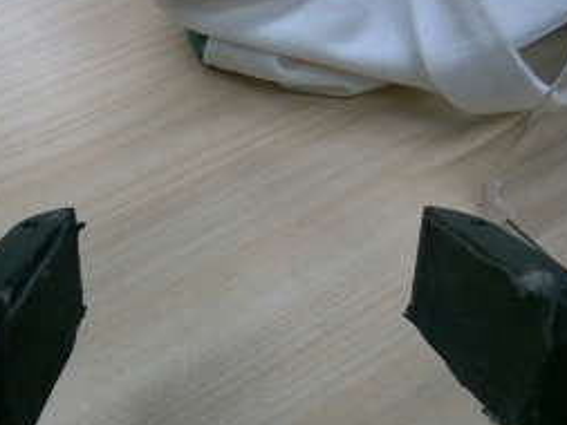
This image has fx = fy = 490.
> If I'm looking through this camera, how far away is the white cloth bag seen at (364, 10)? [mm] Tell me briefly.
Close to 177 mm.
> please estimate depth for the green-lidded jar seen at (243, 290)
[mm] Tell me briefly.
The camera can't see the green-lidded jar from here.
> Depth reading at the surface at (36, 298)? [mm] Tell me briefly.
Roughly 71 mm from the viewpoint.
